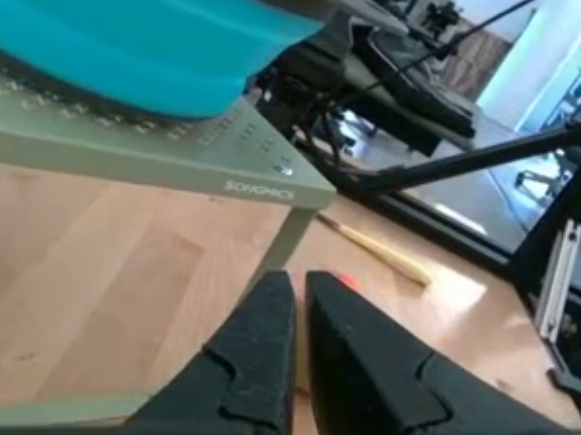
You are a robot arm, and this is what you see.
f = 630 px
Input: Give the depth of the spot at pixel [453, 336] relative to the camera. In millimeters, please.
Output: 611 mm
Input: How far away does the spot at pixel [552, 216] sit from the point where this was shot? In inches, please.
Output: 31.5 in
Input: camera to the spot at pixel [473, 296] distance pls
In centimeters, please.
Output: 72.5 cm
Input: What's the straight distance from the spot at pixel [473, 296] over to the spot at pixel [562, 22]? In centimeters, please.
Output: 454.2 cm
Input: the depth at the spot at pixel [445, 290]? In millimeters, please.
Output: 701 mm
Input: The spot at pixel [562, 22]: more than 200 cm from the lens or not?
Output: yes
